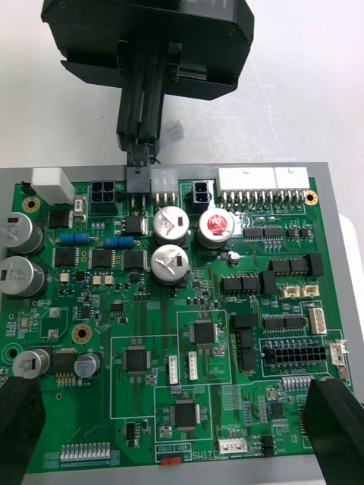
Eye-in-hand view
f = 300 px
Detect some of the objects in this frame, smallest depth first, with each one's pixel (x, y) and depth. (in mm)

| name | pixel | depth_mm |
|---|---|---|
| gray flat plate | [277, 470] | 133 |
| green circuit board | [219, 363] | 143 |

